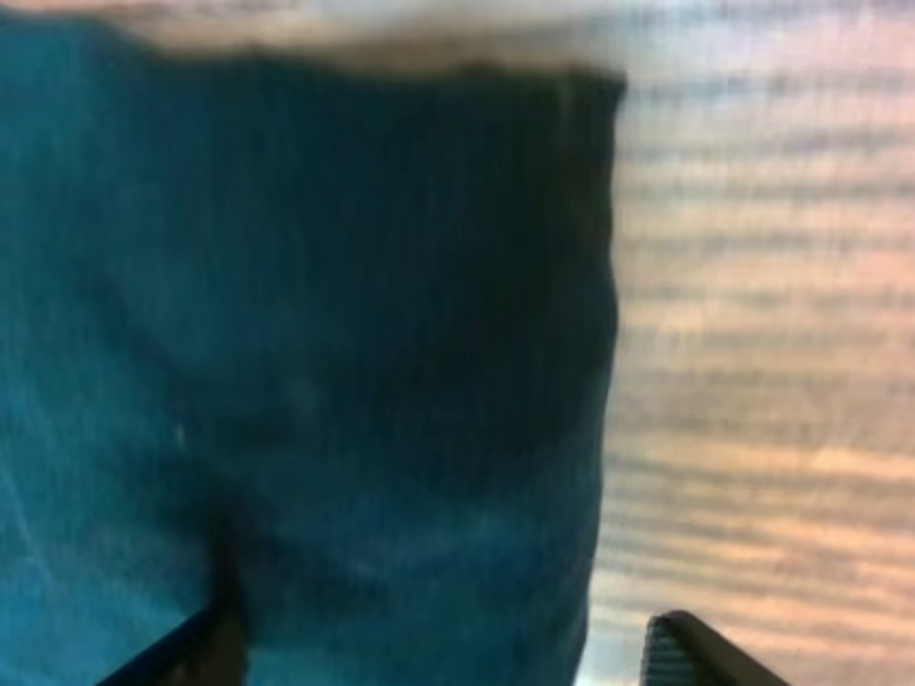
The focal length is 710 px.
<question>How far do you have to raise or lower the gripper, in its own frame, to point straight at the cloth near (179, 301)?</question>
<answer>3.0 centimeters up</answer>
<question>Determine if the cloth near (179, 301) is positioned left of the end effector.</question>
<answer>Yes</answer>
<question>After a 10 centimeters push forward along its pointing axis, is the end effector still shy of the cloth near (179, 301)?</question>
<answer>No</answer>
